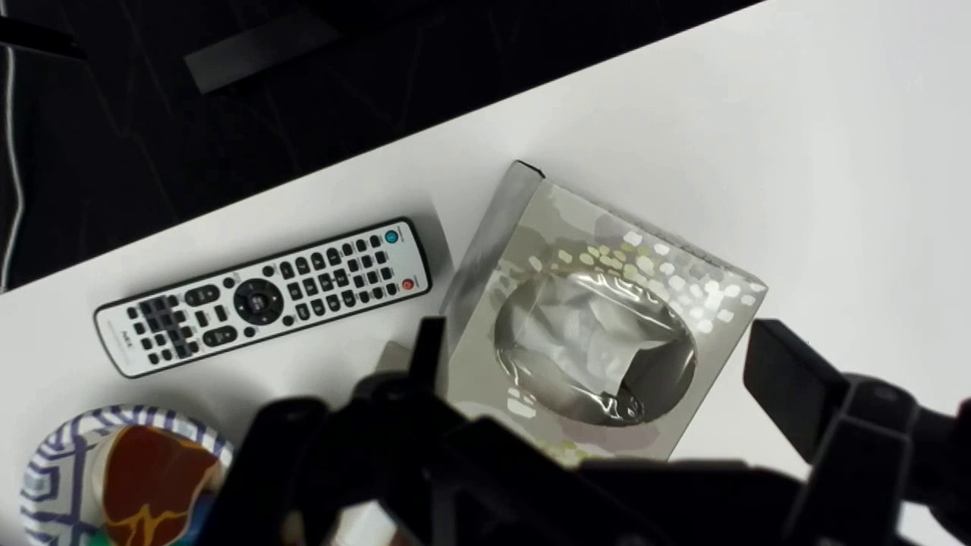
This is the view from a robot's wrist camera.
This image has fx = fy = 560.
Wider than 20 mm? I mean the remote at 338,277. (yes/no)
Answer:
yes
